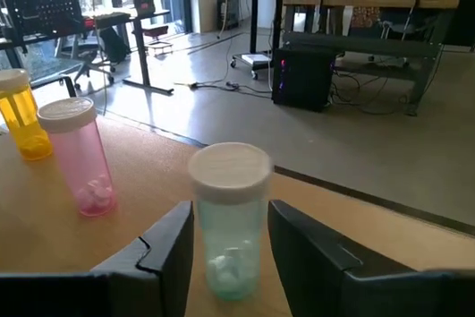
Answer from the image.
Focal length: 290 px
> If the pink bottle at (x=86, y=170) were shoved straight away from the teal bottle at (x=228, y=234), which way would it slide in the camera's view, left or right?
Left.
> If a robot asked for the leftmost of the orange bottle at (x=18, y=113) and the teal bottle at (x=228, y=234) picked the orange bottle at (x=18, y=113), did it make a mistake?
No.
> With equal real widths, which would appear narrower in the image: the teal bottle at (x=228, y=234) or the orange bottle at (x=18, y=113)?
The orange bottle.
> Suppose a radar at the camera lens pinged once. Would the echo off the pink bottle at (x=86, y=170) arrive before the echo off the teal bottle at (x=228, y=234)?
No.
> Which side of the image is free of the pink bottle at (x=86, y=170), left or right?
Right.
